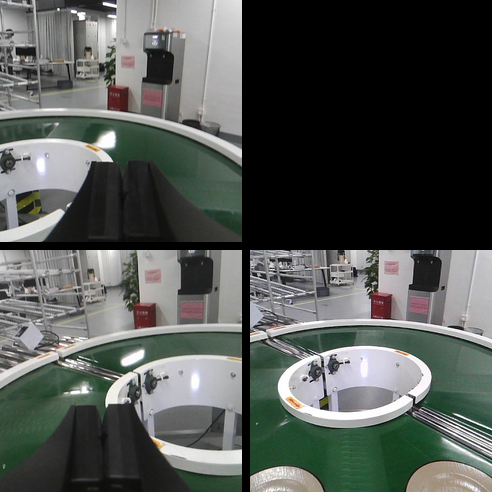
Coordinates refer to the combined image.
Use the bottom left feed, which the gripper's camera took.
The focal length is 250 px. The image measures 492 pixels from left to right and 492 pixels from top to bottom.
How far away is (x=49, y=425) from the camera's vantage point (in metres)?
0.76

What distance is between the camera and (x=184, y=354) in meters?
1.22

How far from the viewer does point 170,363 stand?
105.7cm

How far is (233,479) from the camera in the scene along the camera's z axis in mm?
546

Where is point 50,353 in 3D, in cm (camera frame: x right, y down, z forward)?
(-36.6, -9.0, 126.4)

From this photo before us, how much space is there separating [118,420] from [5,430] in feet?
2.46

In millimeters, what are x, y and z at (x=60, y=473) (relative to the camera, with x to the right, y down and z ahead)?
(-18, 31, 76)

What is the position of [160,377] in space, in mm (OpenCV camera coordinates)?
(159, 25, 1038)

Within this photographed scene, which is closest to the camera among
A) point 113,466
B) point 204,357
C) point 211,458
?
point 113,466

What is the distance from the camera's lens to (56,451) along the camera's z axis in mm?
88

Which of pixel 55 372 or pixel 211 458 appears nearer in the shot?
pixel 211 458

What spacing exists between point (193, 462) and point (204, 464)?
0.85 inches

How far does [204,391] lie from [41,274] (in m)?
1.57

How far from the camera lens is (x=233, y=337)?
1.37 meters

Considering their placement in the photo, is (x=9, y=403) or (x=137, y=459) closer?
(x=137, y=459)

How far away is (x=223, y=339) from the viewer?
53.27 inches

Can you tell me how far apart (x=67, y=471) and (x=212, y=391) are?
108.5cm

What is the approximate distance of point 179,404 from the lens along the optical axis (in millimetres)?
1126

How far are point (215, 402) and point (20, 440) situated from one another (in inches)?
31.13

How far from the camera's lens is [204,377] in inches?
42.55

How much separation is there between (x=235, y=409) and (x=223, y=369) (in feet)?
0.56

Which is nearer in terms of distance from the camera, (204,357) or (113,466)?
(113,466)

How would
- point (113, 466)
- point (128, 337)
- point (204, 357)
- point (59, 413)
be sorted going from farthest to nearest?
point (128, 337)
point (204, 357)
point (59, 413)
point (113, 466)
